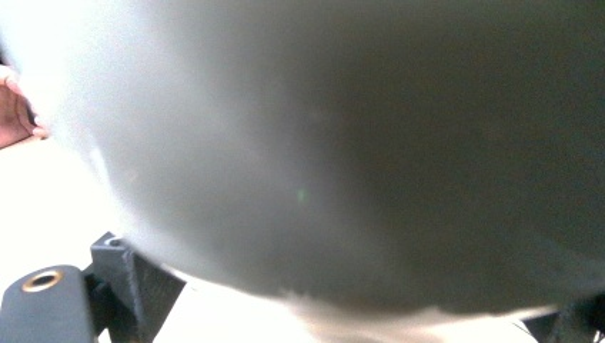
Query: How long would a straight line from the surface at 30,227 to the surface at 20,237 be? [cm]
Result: 1.0 cm
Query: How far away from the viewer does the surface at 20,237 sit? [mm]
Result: 225 mm
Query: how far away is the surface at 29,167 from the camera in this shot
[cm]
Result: 30.2 cm
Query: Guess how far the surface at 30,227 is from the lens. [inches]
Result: 9.2 in
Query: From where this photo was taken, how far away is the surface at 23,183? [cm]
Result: 28.0 cm
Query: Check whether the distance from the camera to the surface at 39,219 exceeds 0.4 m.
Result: no
